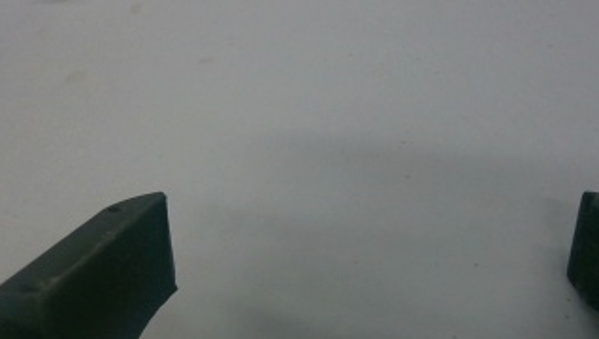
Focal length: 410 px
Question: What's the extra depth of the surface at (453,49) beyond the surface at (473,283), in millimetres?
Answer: 40

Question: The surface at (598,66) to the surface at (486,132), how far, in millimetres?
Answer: 42

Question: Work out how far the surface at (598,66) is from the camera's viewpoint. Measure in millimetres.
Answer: 121

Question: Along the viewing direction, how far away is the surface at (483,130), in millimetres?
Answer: 119

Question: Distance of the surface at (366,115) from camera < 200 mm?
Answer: Yes

